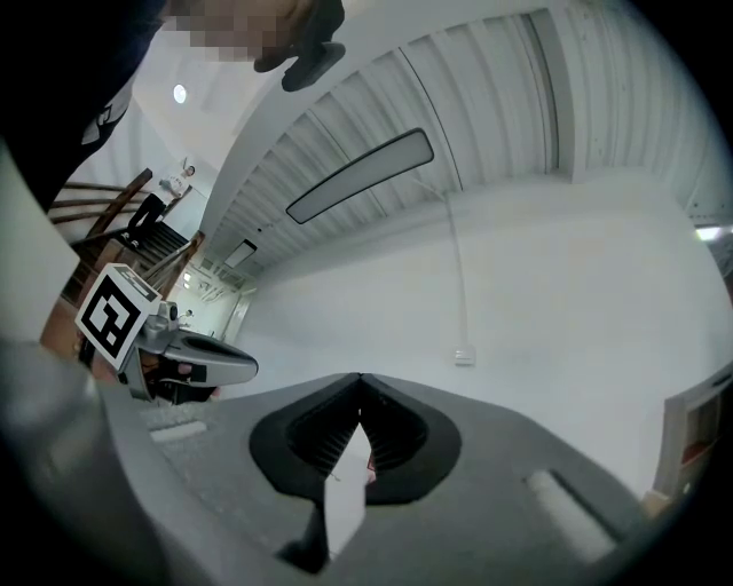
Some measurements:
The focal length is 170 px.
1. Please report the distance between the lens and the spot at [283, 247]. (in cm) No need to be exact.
210
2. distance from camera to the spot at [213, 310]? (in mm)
3576
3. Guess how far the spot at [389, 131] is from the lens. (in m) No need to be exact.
0.90
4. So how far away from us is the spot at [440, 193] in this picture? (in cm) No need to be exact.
122
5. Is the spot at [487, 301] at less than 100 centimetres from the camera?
Yes.
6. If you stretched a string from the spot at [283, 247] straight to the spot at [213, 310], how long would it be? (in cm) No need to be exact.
333
